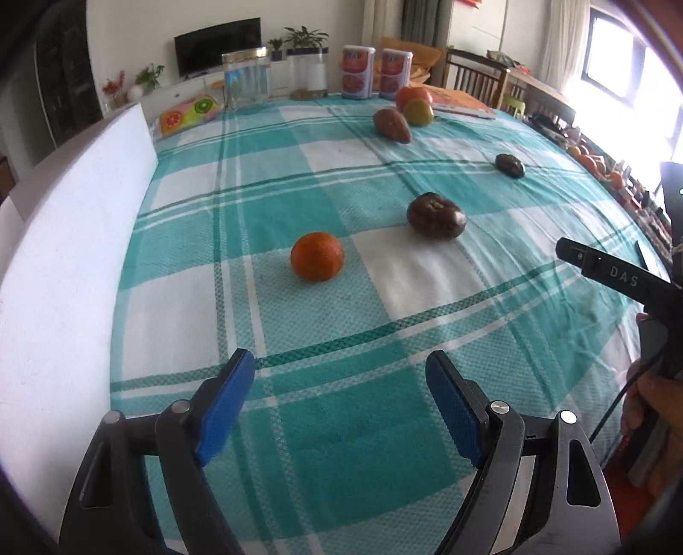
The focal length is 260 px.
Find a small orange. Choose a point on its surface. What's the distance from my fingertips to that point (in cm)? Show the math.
Where the fingertips would meet: at (337, 351), depth ≈ 13.1 cm
Small orange: at (316, 257), depth ≈ 15.1 cm
Forward = object depth − fingertip depth = 15.1 − 13.1 = 2.0 cm
Right of the fingertips ≈ -1.2 cm
Down from the fingertips ≈ -4.9 cm
Straight-line distance = √(forward² + right² + down²) = √(2.0² + (-1.2)² + (-4.9)²) = 5.4 cm
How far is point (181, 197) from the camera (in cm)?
22.7
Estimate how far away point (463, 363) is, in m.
0.136
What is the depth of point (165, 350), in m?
0.134
